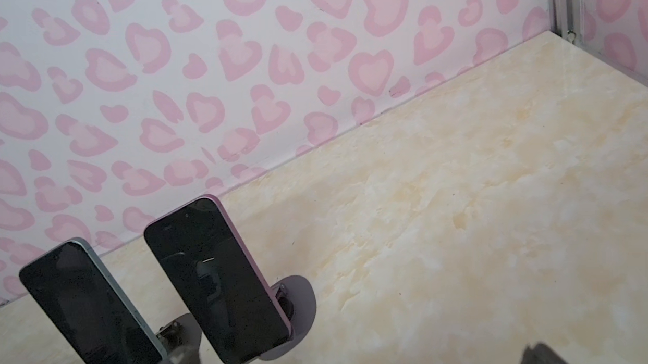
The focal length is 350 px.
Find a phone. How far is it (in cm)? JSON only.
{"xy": [67, 280], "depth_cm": 32.9}
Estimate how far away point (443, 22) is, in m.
0.53
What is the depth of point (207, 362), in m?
0.38
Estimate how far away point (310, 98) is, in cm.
56.5
